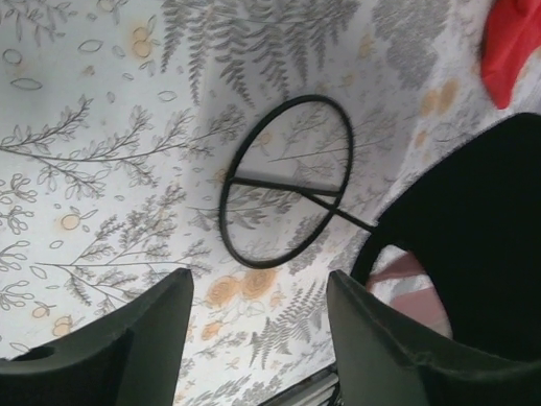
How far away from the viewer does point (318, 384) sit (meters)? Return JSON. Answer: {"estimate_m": 0.555}
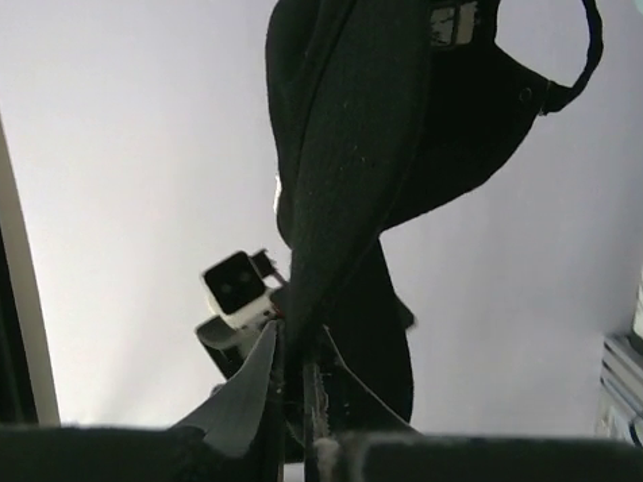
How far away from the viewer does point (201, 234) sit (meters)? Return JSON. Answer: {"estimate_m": 0.826}
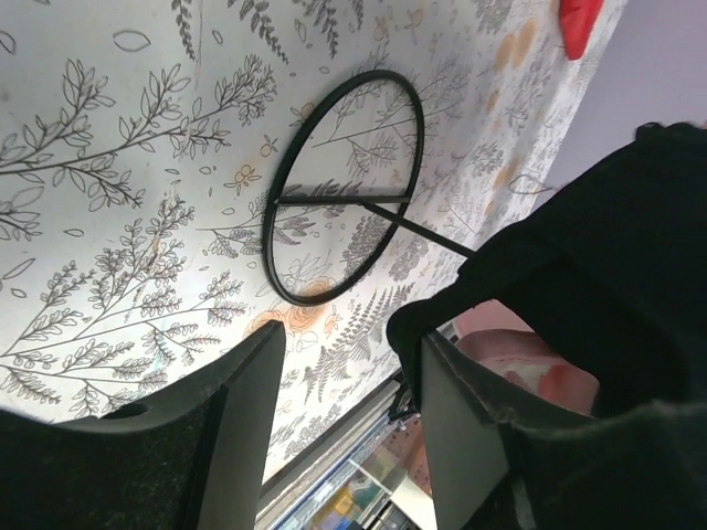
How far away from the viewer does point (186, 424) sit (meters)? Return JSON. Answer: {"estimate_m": 0.063}
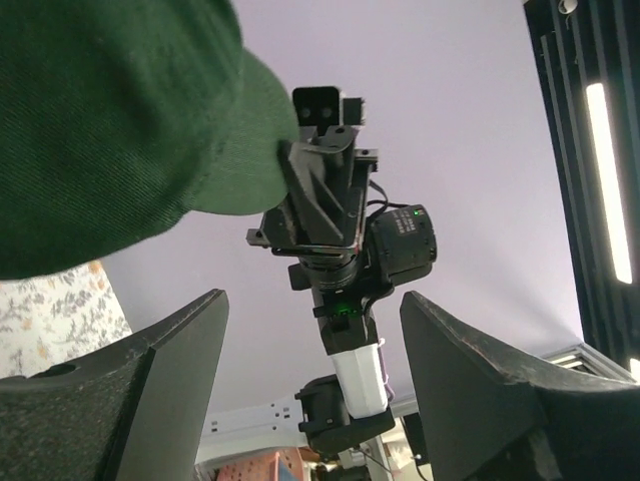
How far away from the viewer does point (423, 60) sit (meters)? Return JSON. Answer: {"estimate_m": 0.746}
